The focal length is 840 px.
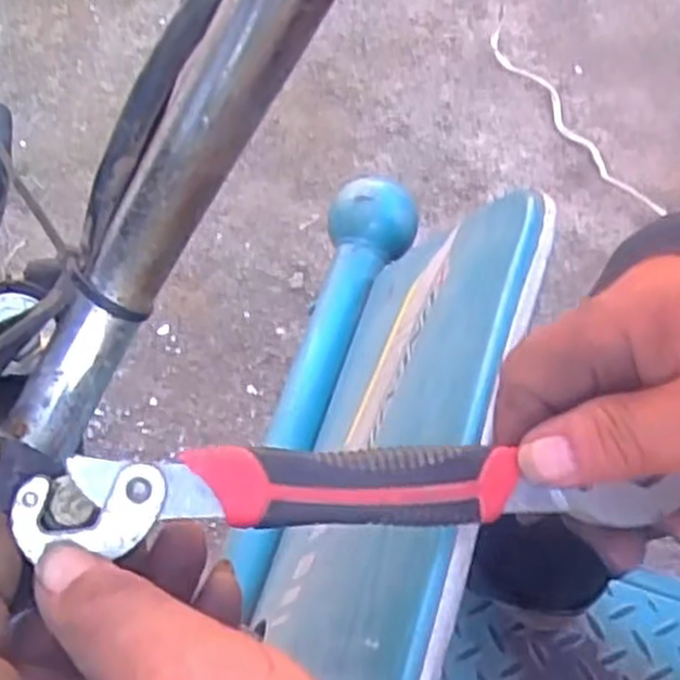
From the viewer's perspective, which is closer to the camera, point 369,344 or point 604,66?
point 369,344

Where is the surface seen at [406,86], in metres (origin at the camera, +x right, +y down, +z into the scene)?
(0.098, -0.379, 1.263)

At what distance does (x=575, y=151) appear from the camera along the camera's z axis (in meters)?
1.201

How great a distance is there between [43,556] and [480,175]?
1.065 metres

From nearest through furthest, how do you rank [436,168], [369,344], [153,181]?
[153,181] → [369,344] → [436,168]

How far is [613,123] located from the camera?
1.234 m

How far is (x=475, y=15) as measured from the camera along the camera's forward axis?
1.340 metres

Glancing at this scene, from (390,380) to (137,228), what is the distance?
0.177m

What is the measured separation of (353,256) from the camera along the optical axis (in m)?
0.530

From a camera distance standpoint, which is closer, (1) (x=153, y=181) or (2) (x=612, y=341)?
(1) (x=153, y=181)

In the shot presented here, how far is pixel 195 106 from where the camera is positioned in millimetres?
201

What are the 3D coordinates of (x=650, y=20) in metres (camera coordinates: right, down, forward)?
(0.468, -0.485, 1.305)

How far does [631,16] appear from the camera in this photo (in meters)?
1.310

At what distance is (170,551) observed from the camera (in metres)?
0.243

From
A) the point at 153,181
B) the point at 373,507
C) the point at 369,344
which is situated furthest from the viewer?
the point at 369,344

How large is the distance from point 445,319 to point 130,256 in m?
0.151

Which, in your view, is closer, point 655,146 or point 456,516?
point 456,516

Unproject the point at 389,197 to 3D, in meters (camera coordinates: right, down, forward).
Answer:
(0.031, -0.090, 0.537)

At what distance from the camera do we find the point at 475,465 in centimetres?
25.4

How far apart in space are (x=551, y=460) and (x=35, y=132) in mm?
1166

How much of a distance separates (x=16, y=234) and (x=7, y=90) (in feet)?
0.874

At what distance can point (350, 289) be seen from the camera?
52.4cm

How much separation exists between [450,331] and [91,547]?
0.167 metres
